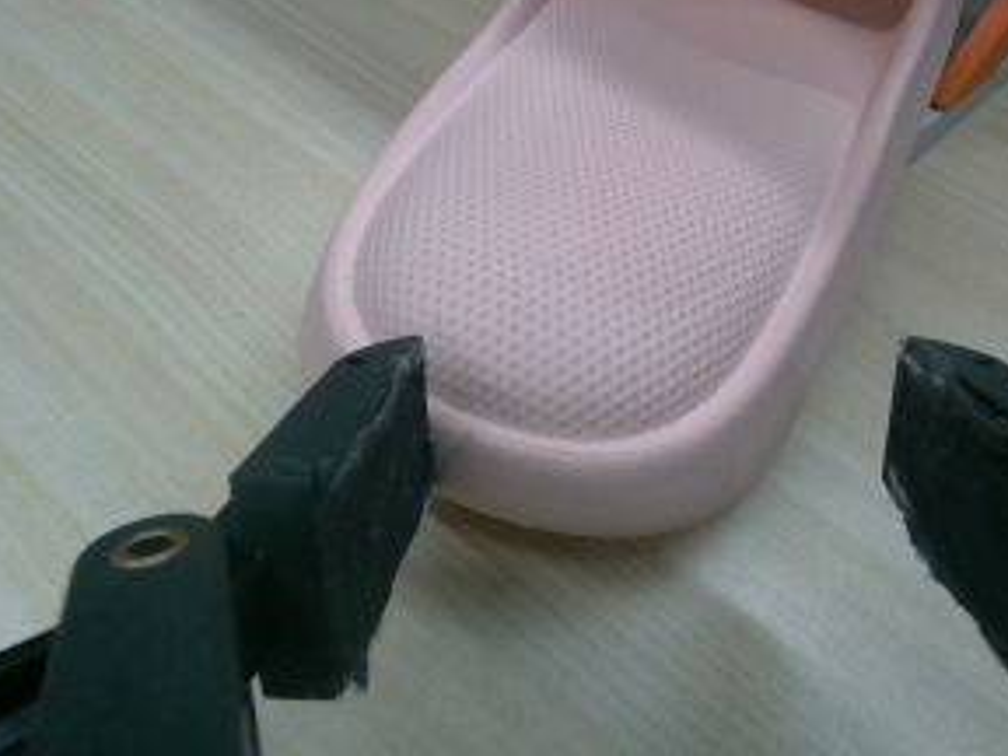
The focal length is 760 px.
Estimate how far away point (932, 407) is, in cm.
8.7
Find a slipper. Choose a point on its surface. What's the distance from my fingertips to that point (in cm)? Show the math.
Where the fingertips would meet: pixel (654, 379), depth ≈ 11.2 cm
Slipper: pixel (607, 225), depth ≈ 13.7 cm
Forward = object depth − fingertip depth = 13.7 − 11.2 = 2.5 cm
Right of the fingertips ≈ -0.6 cm
Down from the fingertips ≈ -2.6 cm
Distance = √(forward² + right² + down²) = √(2.5² + (-0.6)² + (-2.6)²) = 3.7 cm
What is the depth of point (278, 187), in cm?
16.5
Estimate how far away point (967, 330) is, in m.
0.17
